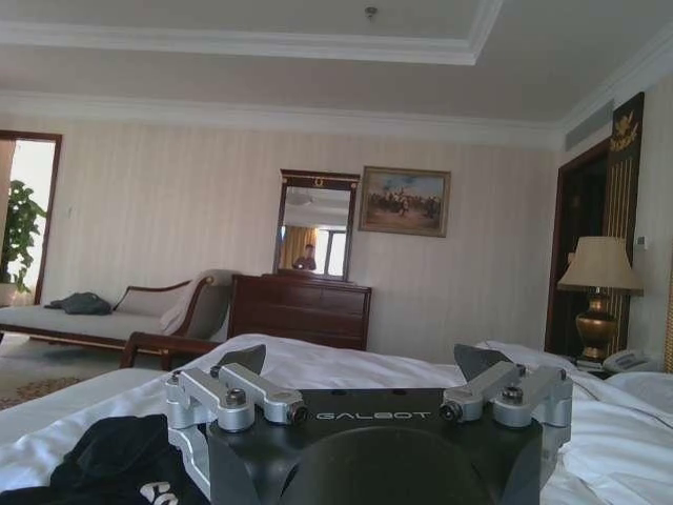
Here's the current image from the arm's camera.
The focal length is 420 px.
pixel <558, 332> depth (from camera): 3.41 m
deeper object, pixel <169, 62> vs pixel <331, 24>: pixel <169, 62>
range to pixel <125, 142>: 4.02 m
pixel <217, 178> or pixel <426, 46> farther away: pixel <217, 178>
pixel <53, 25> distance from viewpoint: 3.03 m
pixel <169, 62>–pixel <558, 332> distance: 3.79 m
